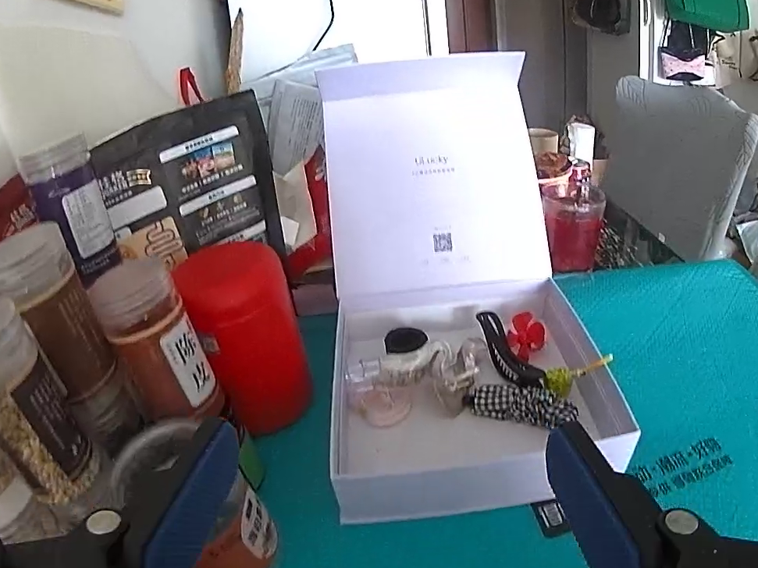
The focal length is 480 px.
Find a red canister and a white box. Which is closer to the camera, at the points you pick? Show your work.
Red canister: pixel (235, 292), depth ~ 34.0 cm
White box: pixel (426, 141), depth ~ 48.8 cm
Comparison: 34.0 < 48.8
Closer to the camera: red canister
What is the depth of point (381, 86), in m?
0.481
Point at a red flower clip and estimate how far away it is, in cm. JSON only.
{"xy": [526, 335], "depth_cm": 44.2}
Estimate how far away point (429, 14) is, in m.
0.987
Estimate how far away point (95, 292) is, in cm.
26.3
